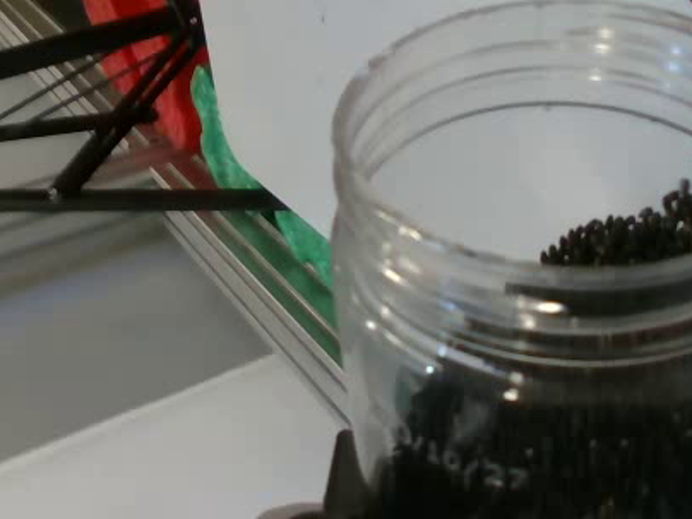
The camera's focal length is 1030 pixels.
Which is the closer of the two, the spot at x=79, y=209 or the spot at x=84, y=281?

The spot at x=79, y=209

Distance from the spot at x=120, y=264 to the spot at x=252, y=411?

10.4 in

What is the distance between the camera and the spot at x=252, y=411?

31.6 in

Can you tell how far the spot at x=161, y=182 is from the camera?

39.1 in

